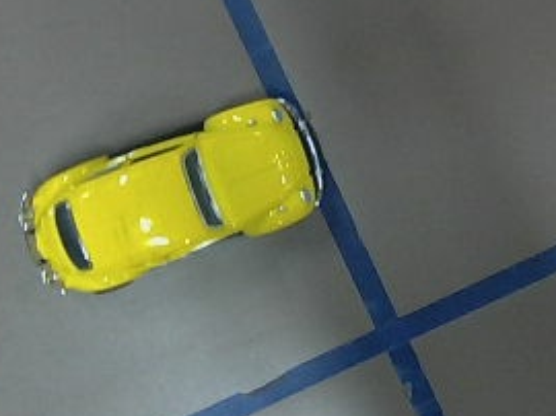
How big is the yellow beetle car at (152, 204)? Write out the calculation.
Physical size ≈ 11.1 cm
Endpoints: (30, 248), (316, 147)
Apparent size = √((316 − 30)² + (248 − 147)²) = 303 px
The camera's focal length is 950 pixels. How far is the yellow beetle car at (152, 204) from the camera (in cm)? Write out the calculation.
Depth = focal length × physical size / apparent size = 950 × 11.1 / 303 = 34.8 cm
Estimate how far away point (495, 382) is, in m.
0.363
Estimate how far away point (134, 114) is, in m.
0.351
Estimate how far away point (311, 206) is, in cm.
34.6
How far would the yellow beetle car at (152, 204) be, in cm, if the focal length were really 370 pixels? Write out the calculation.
Depth = focal length × physical size / apparent size = 370 × 11.1 / 303 = 13.6 cm
